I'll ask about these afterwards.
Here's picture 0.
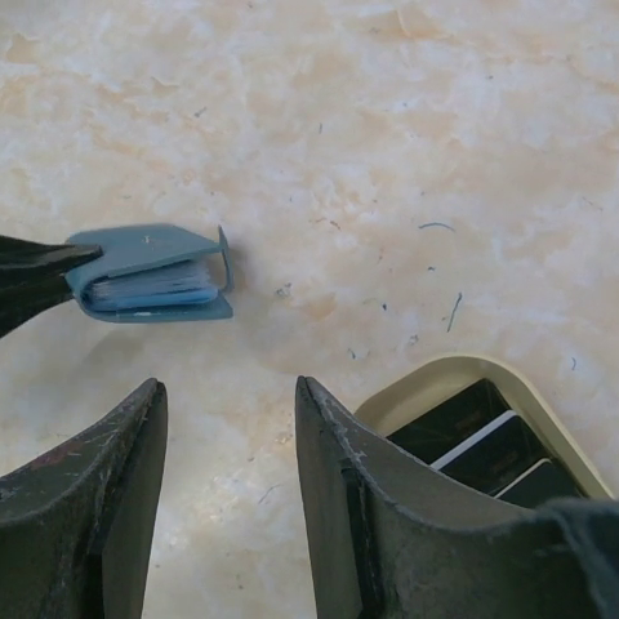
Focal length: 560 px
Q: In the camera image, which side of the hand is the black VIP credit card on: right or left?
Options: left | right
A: right
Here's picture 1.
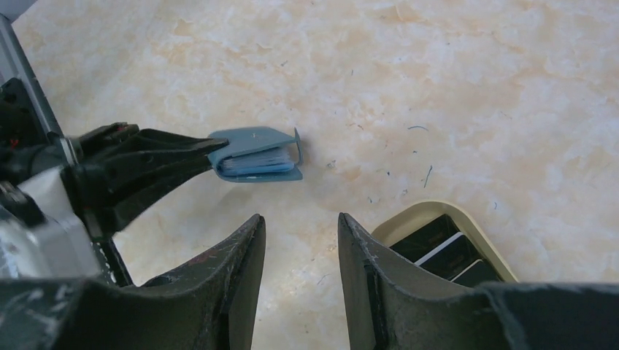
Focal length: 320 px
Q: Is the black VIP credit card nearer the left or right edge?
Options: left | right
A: right
